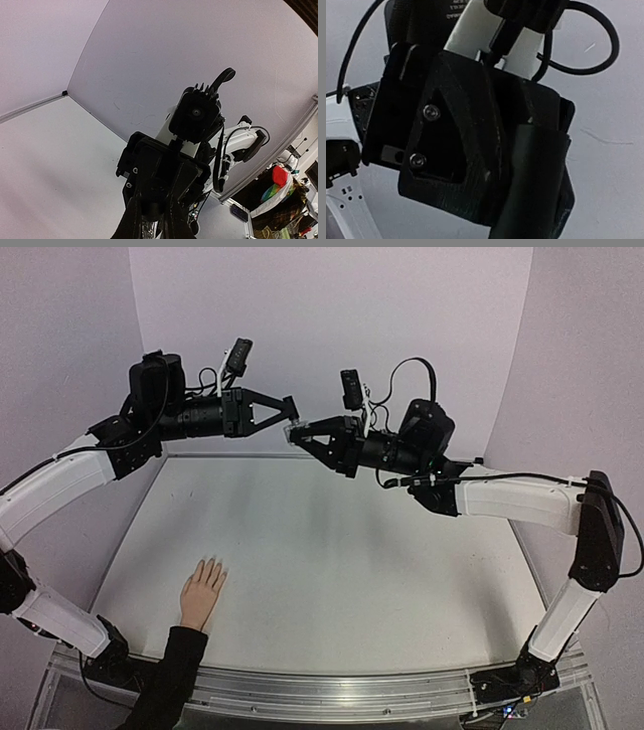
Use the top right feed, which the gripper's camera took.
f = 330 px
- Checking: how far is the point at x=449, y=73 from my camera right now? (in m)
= 0.128
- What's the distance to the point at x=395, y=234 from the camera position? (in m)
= 0.693
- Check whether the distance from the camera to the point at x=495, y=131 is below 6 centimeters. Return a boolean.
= False
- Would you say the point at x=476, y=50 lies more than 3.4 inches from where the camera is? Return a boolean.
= True
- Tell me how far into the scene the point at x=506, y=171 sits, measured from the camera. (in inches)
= 3.4
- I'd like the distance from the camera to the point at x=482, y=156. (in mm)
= 93
